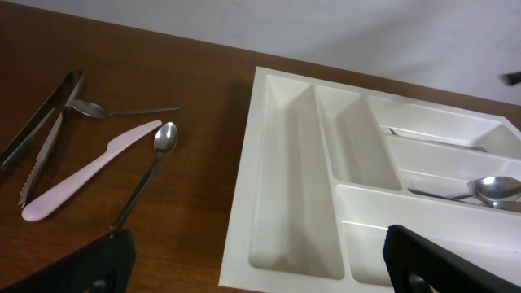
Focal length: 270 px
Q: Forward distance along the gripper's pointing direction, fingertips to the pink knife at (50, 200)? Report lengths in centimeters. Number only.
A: 12
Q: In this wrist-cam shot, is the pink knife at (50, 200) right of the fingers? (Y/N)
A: N.
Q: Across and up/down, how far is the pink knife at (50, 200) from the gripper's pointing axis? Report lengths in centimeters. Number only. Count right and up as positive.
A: [-19, -8]
